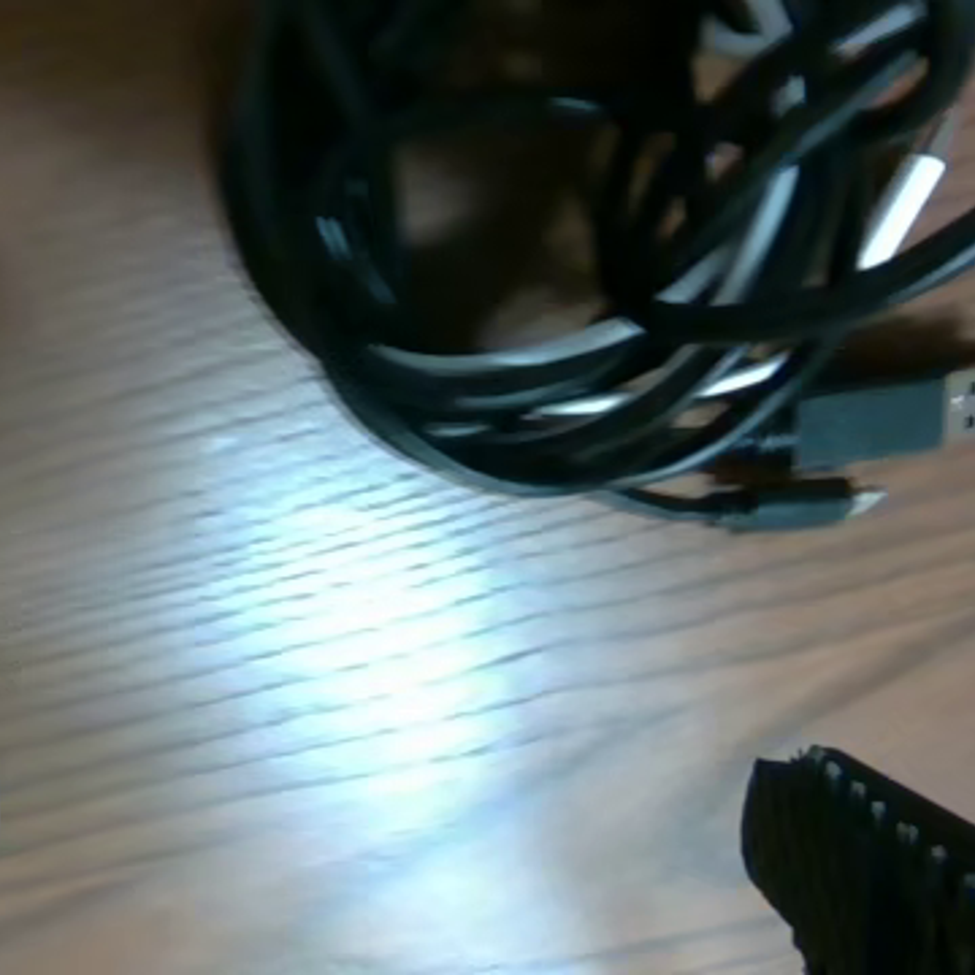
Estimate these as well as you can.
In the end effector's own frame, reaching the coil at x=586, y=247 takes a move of four centimetres right, four centimetres up and seven centimetres forward.
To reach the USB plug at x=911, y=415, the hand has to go right.
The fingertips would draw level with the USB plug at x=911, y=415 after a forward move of seven centimetres.
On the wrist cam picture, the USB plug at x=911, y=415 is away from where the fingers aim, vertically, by two centimetres up.
